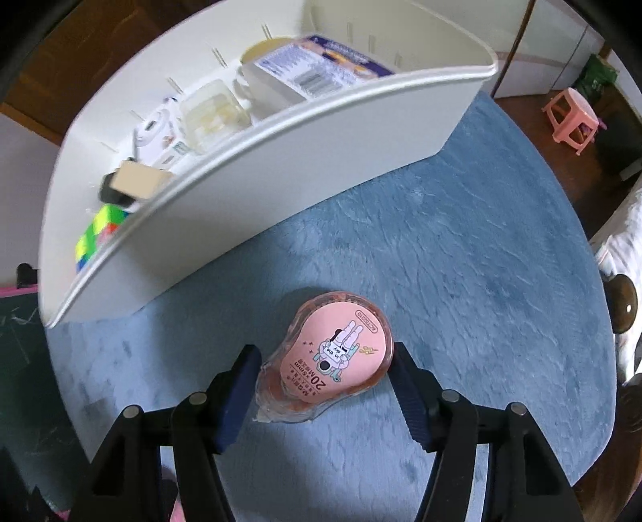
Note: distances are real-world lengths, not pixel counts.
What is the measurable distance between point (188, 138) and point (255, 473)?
10.88 inches

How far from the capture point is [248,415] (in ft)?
0.457

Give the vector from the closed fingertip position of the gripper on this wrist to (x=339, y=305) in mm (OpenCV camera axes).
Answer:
(5, -27, -22)

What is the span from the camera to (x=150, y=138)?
0.516ft

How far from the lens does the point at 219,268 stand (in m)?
0.153

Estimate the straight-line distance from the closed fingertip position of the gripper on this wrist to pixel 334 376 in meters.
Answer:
0.029

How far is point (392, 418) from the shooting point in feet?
0.418

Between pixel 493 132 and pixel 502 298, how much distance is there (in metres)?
0.131

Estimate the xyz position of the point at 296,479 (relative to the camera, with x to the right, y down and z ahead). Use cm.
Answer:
(-1.9, 13.3, 13.0)

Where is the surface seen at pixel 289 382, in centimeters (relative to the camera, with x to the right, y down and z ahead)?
(-1.5, 4.4, 10.3)

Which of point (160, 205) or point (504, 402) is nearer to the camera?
point (160, 205)

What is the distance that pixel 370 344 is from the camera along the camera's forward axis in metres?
0.103

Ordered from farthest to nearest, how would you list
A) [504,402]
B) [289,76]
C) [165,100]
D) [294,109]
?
1. [165,100]
2. [504,402]
3. [289,76]
4. [294,109]

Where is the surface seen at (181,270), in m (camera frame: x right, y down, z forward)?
(-0.091, -0.008, 0.140)

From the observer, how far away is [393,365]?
106mm

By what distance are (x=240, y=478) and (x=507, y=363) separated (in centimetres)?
20.2

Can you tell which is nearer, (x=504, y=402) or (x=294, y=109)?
(x=294, y=109)

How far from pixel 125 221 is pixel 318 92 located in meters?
0.096

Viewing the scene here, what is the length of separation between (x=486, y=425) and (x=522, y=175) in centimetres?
17.3

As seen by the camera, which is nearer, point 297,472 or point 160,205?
point 160,205

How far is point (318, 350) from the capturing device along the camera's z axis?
0.103m

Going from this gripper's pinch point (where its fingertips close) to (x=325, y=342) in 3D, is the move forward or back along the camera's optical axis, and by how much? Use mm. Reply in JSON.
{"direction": "back", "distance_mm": 25}

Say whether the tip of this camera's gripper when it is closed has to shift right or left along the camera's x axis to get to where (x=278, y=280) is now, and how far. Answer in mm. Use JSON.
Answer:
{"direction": "left", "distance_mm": 28}

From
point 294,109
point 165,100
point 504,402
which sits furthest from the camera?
point 165,100

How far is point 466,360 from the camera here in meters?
0.125

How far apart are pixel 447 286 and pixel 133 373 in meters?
0.249

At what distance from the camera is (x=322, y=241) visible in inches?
5.69
